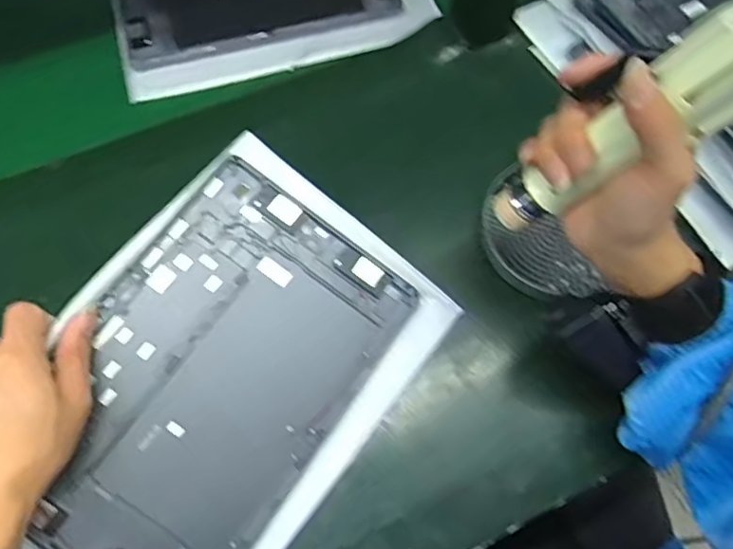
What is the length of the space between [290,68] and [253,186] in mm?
170

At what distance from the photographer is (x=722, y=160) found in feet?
1.371

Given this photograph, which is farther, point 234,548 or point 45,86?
point 45,86

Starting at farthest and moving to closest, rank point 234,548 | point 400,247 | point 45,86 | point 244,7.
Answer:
1. point 45,86
2. point 244,7
3. point 400,247
4. point 234,548

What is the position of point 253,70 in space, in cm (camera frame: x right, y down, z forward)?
(-10.2, -18.5, 52.0)

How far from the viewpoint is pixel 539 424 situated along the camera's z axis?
38.7 cm

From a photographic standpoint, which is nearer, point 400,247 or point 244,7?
point 400,247

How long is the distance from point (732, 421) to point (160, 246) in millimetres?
370

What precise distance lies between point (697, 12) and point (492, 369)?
1.167 ft

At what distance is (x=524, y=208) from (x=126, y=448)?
28.2cm

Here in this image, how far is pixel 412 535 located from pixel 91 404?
21.1cm

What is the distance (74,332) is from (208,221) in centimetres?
10.7

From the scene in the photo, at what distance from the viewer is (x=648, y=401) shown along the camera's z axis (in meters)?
0.337

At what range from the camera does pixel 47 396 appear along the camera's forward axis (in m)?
0.321

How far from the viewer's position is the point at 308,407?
0.380 meters

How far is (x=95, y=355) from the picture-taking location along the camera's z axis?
0.363 metres

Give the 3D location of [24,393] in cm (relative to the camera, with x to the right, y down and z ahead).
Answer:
(-18.3, 6.4, 31.3)

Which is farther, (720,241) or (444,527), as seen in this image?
(720,241)

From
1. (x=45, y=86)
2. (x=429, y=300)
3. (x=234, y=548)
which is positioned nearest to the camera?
(x=234, y=548)

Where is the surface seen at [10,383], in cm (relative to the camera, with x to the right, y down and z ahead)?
(-18.9, 5.8, 31.2)

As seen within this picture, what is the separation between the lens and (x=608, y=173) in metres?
0.298

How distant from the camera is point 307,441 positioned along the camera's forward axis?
37.4cm

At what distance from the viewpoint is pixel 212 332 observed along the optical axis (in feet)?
1.242
